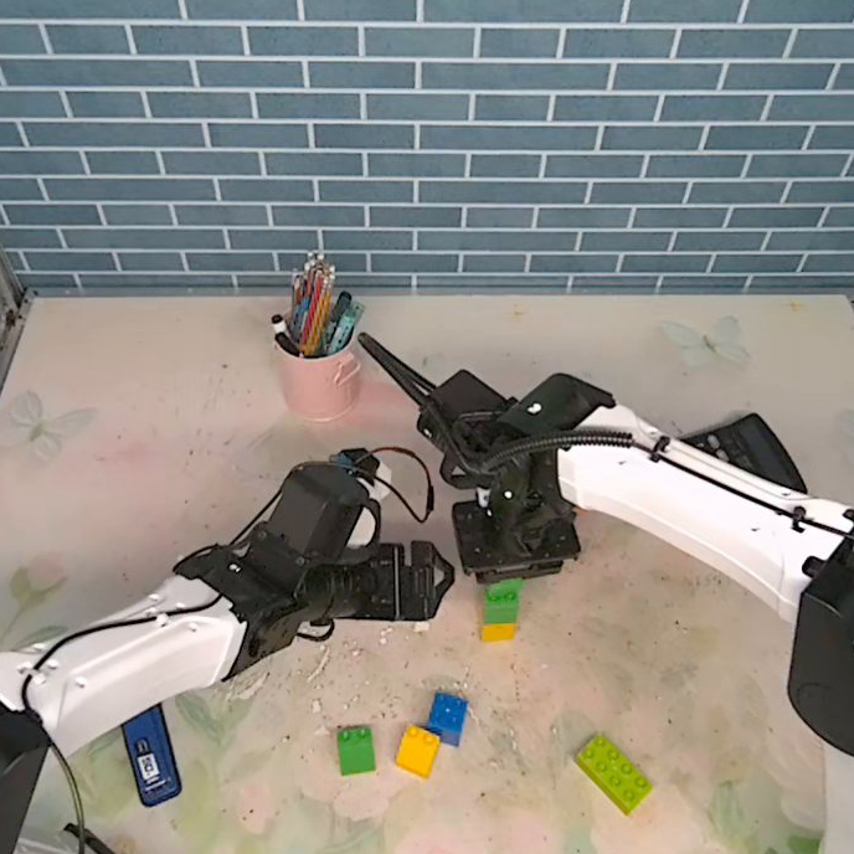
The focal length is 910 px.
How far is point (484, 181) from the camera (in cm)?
112.7
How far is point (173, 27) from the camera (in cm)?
97.6
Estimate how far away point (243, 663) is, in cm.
63.8
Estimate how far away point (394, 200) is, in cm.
115.1
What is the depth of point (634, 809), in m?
0.822
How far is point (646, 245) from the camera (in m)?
1.214
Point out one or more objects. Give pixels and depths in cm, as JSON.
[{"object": "small blue lego", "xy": [448, 716], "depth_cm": 83.8}, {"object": "long lime lego brick", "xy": [627, 790], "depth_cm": 81.7}, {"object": "small green lego", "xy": [358, 746], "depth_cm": 83.8}, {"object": "yellow lego", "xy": [417, 754], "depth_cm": 83.8}, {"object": "blue black usb device", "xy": [157, 765], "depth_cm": 81.5}, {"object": "pink pen cup", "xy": [320, 387], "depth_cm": 105.5}]
